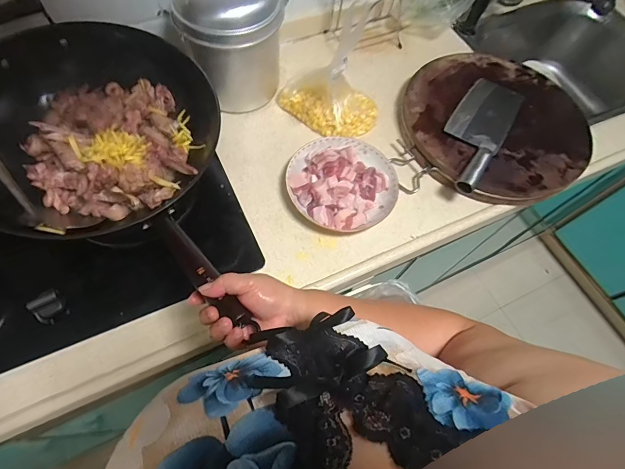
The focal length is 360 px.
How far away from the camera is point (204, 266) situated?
1.395 ft

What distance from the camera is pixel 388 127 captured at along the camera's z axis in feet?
2.577

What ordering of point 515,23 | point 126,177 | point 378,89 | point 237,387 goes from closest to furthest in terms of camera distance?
point 237,387 → point 126,177 → point 378,89 → point 515,23

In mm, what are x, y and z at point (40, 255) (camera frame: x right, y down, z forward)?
(-540, 41, 703)

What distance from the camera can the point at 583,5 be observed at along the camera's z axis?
109.2 centimetres

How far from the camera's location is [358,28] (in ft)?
2.085

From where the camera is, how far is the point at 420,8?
0.924 meters

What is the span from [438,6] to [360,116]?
0.428 metres

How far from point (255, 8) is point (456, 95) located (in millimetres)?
447

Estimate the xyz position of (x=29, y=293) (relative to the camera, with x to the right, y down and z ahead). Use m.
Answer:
(-0.549, 0.116, 0.688)

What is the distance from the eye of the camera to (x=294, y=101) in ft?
2.420

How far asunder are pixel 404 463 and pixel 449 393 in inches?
2.04

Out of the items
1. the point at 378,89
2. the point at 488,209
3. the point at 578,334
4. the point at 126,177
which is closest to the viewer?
the point at 126,177

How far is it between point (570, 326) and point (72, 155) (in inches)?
71.63

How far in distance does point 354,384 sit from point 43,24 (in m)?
0.699

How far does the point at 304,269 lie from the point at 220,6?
0.445m

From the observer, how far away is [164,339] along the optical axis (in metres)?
0.545

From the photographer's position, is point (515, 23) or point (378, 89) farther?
point (515, 23)

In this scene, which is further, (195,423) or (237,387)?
(237,387)

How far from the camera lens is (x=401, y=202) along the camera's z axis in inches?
26.99

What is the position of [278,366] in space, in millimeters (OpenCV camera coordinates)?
(-27, 102, 279)

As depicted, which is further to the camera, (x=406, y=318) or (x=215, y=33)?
(x=215, y=33)

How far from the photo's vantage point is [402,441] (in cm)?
21.5
